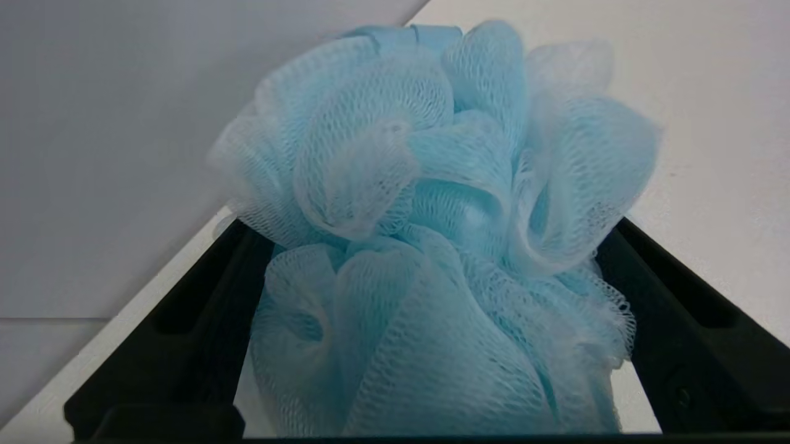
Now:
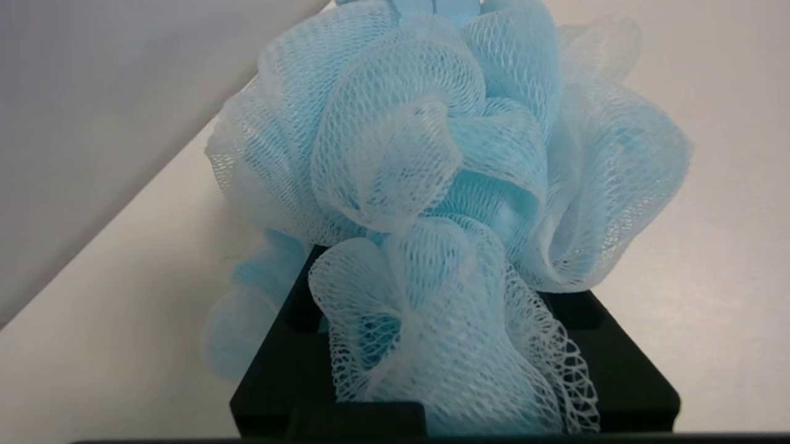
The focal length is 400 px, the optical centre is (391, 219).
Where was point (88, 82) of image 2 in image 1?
[201, 112]
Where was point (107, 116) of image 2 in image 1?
[212, 140]
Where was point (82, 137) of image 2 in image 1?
[192, 157]
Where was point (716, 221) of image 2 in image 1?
out of view
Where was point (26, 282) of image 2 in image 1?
[139, 279]
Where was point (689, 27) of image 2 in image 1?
[772, 51]
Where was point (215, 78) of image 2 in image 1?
hidden
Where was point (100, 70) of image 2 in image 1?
[211, 102]
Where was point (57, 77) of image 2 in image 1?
[179, 109]
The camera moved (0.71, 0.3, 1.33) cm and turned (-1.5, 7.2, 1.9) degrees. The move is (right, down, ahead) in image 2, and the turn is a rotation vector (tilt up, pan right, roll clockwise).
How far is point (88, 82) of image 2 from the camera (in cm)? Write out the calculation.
In image 1: (201, 112)
Lens distortion: small
With the camera's turn undone = (201, 112) rotated by (1.5, -7.2, -1.9) degrees = (129, 100)
Shift in x = 129 - 88 = 41 px
Pixels from centre = 129 - 391 = -262 px
Depth = (focal length * move right - pixels from centre * move ahead) / shift = (400 * 0.71 - (-262) * 1.33) / 41 = (284 - (-348.46)) / 41 = 632.46 / 41 = 15.4 cm
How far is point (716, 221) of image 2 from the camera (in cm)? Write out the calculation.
In image 1: out of view, so can't triangulate
Estimated depth ~ 15.5 cm
